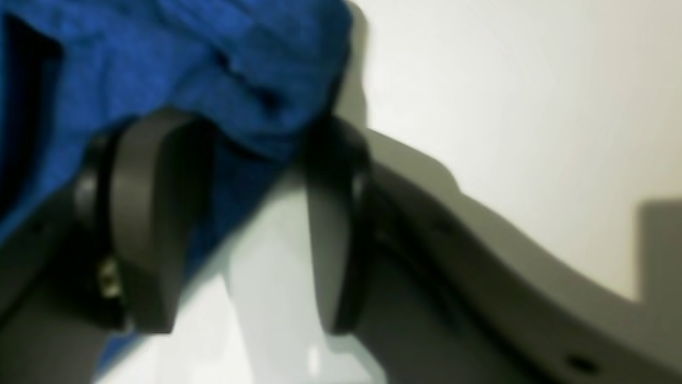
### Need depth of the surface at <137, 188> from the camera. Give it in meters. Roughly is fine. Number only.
0.08

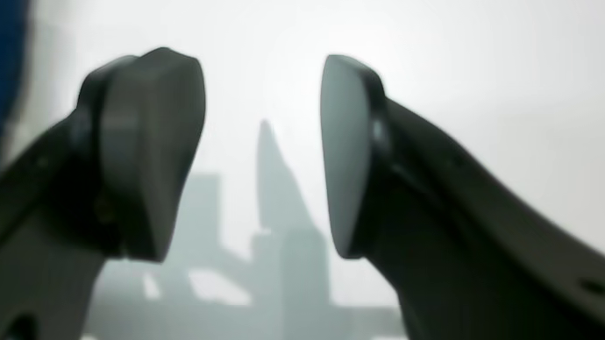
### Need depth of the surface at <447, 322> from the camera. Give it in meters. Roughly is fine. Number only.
0.08

